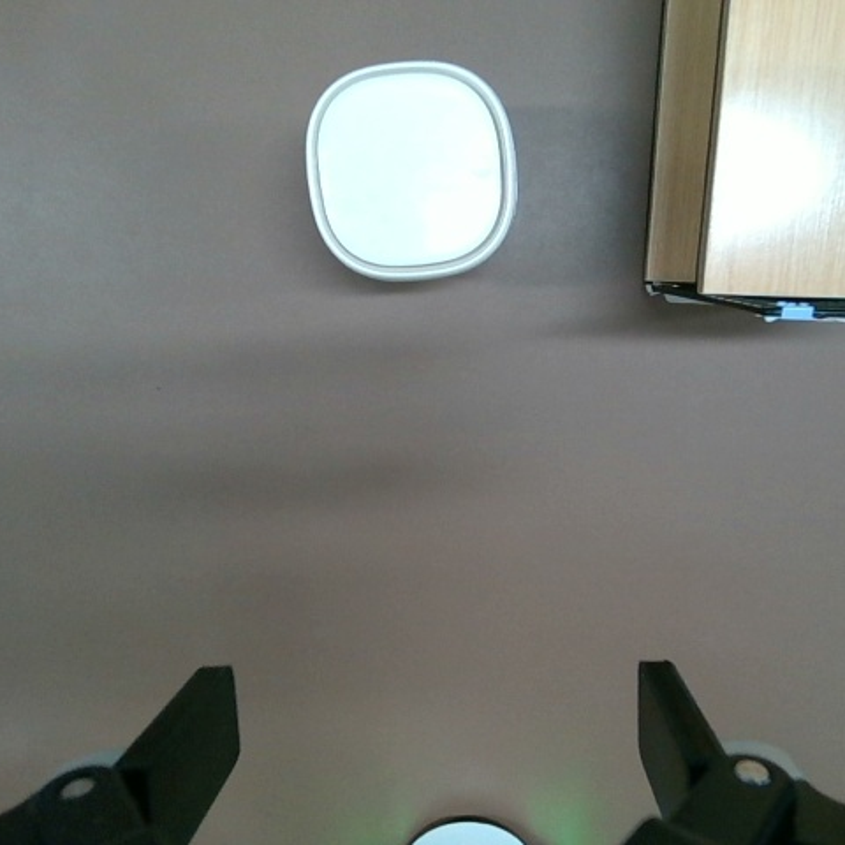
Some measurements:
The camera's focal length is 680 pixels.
Operator: find the forward offset of the white lid @ (411,145) from the fingertips along the gripper's axis
Use cm. No need to be exact. Write numbers in words.
Robot: twenty-nine centimetres
Operator: How much should the claw move across and up or down to aim at the white lid @ (411,145), in cm? No need to be exact. Write numbers in words.
Robot: left by four centimetres / up by nineteen centimetres
